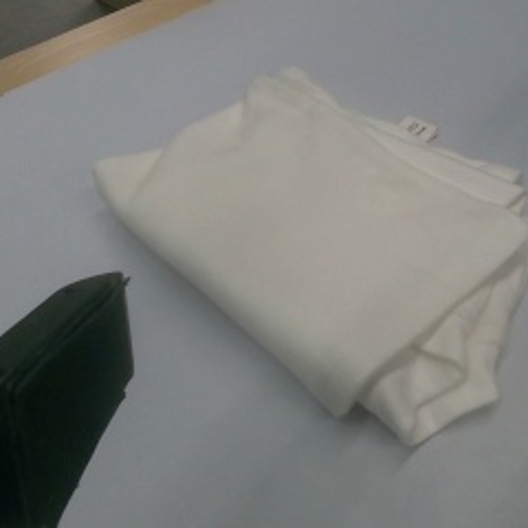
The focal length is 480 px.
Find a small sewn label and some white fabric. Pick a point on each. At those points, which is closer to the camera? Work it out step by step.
Small sewn label: pixel (423, 130), depth: about 28.0 cm
White fabric: pixel (353, 236), depth: about 20.1 cm
Compare the depths: 20.1 < 28.0
Answer: white fabric
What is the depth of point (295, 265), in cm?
19.2
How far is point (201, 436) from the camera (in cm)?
17.4
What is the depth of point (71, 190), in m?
0.261
